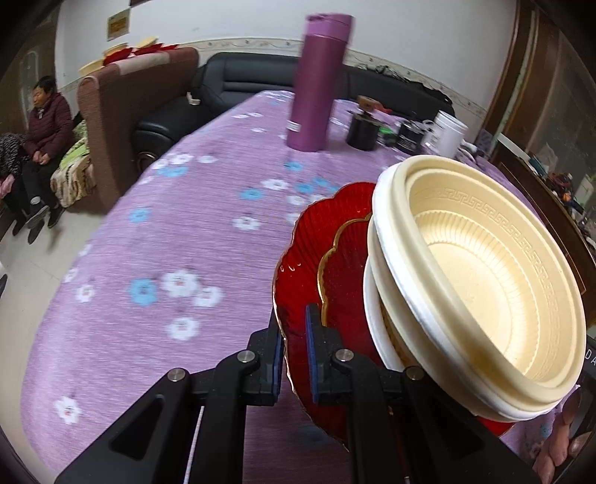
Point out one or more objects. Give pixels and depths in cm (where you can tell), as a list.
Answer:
- smaller red plate (346,272)
- purple counter (168,231): 17.6 cm

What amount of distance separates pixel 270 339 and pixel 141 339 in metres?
0.100

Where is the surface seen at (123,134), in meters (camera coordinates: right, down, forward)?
(-0.925, -0.617, 0.837)

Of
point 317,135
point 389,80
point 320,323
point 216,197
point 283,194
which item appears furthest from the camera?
point 389,80

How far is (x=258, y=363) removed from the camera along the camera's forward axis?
0.238 feet

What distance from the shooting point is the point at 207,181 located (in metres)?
0.227

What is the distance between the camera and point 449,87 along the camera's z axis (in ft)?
3.685

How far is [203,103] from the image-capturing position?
45.86 inches

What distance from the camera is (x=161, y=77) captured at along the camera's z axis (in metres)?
0.890

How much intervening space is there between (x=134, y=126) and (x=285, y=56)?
3.469ft

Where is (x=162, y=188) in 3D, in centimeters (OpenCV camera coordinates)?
(-14.3, -6.6, 20.8)

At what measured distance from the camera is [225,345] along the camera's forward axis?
0.133m

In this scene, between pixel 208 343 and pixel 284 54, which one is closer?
pixel 208 343

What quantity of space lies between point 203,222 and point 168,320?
94 mm

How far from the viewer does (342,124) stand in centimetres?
43.9

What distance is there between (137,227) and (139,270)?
0.049 meters

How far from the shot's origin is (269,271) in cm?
17.5

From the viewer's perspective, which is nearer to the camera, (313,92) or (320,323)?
(320,323)
